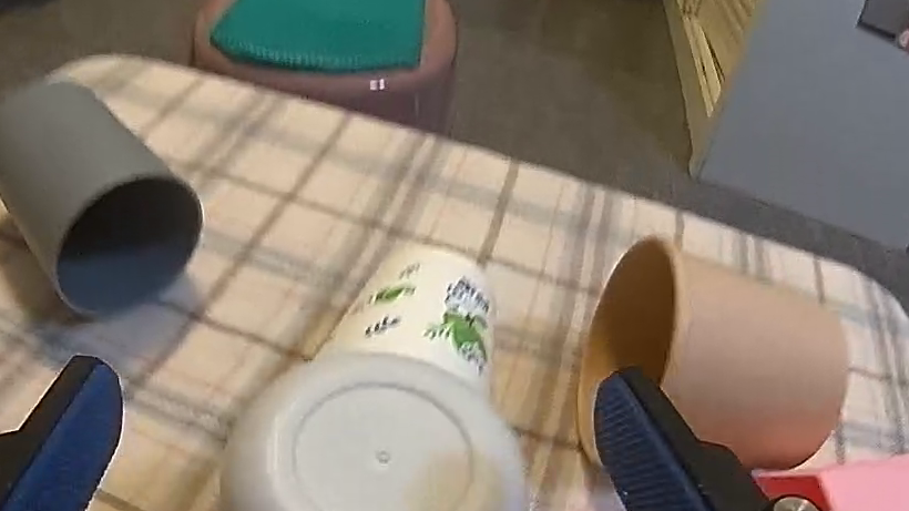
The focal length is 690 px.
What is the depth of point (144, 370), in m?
0.258
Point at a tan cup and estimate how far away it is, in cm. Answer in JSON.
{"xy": [752, 359], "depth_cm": 20.0}
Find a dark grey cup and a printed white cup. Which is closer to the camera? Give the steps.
Dark grey cup: at (112, 224), depth ≈ 30.8 cm
Printed white cup: at (426, 299), depth ≈ 22.8 cm
Depths: 22.8 < 30.8
Answer: printed white cup
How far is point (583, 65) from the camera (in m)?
1.719
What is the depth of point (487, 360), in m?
0.225
